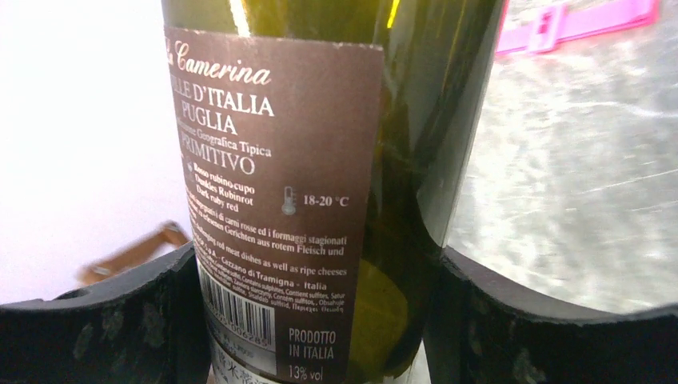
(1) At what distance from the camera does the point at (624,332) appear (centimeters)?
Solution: ~4.5 centimeters.
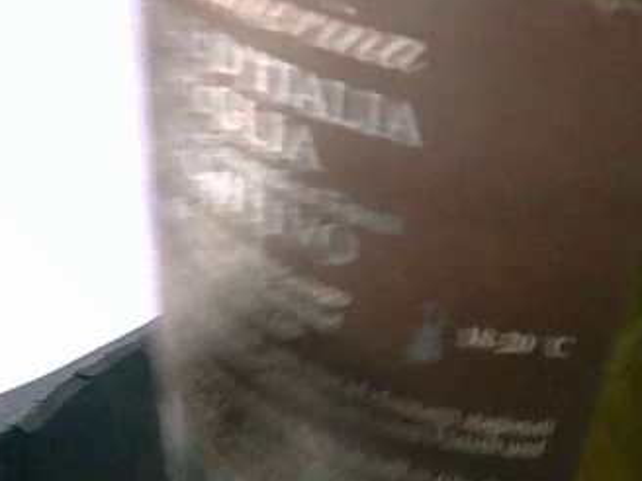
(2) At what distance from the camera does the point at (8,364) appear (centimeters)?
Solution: ~60.1 centimeters.
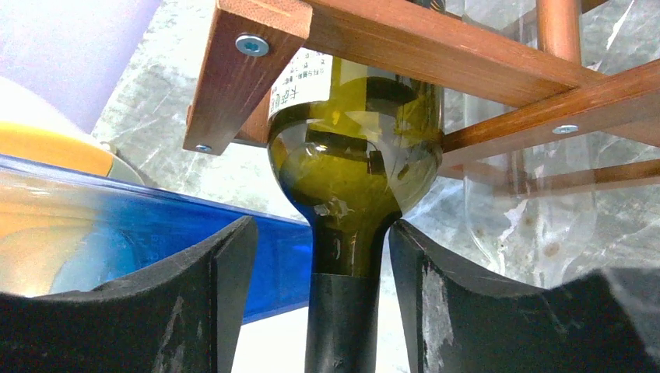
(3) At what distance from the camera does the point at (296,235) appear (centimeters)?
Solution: ~21.7 centimeters.
